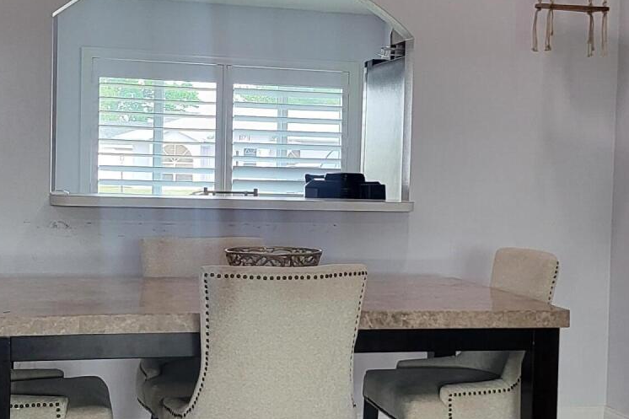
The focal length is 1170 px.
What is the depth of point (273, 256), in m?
3.78
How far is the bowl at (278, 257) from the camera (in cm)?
385.0
